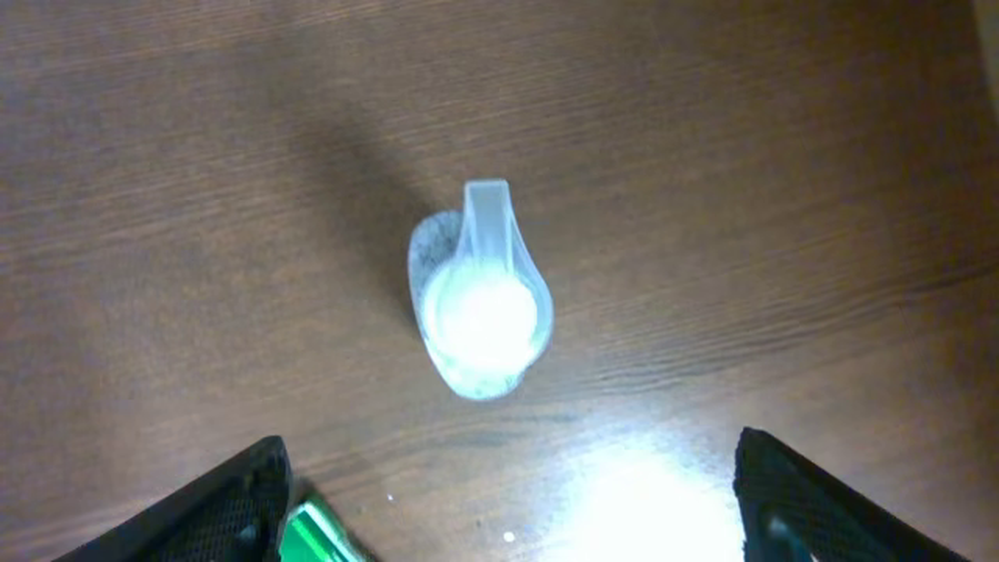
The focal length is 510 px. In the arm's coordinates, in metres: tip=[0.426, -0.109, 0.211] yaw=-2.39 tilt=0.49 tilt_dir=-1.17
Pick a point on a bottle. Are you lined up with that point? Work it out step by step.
Bottle: pixel (476, 283)
Spot straight below the gripper: (433, 345)
Offset right in the image ≈ 0.004 m
Offset up in the image ≈ 0.036 m
Image right, in the arm's axes = (cos(yaw), sin(yaw)) = (cos(-2.39), sin(-2.39)) = (-0.731, -0.683)
Image up, in the arm's axes = (-sin(yaw), cos(yaw)) = (0.683, -0.731)
Move = offset right × image right + offset up × image up = 0.004 × (-0.731, -0.683) + 0.036 × (0.683, -0.731) = (0.022, -0.029) m
New position = tip + move = (0.426, -0.109) + (0.022, -0.029) = (0.448, -0.138) m
Distance to move = √(0.022² + (-0.029)²) = 0.036 m
Lined up (within 0.02 m)? 0.036 ≥ 0.02, so no
